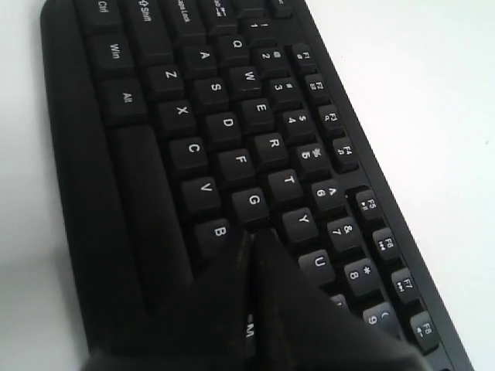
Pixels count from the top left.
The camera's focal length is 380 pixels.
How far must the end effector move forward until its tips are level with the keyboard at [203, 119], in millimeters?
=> ~69 mm
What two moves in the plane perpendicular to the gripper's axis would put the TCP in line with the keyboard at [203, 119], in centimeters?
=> Left: 2.0 cm / up: 3.5 cm
